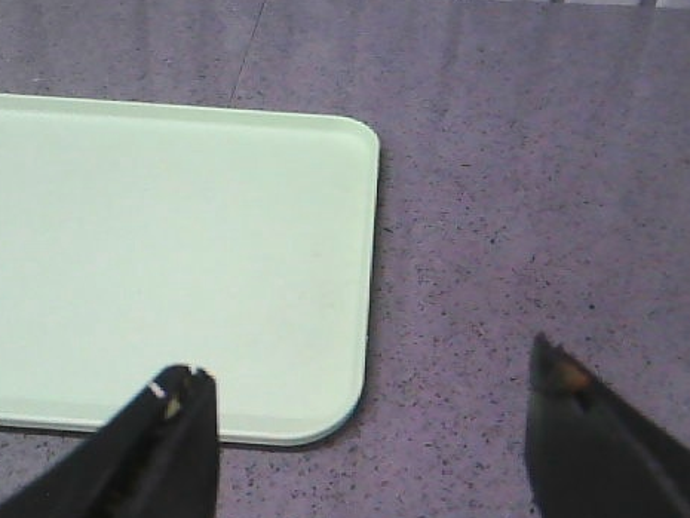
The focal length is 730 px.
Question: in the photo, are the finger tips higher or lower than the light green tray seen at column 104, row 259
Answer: lower

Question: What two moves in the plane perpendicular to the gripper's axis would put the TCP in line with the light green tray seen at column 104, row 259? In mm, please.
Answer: left: 146 millimetres, then down: 100 millimetres

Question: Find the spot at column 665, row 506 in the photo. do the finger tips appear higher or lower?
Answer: higher

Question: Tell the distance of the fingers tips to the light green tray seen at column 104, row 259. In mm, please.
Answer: 331 millimetres

